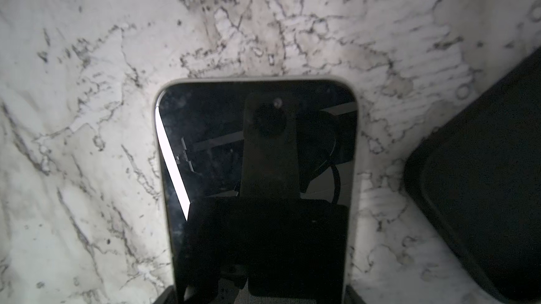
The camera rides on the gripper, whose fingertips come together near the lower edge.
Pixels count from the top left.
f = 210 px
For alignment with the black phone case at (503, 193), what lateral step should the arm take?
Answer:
right by 9.6 centimeters
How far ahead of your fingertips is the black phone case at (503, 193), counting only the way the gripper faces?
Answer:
approx. 0.8 centimeters
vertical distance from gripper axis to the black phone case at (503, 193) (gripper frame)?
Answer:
up by 4.6 centimeters
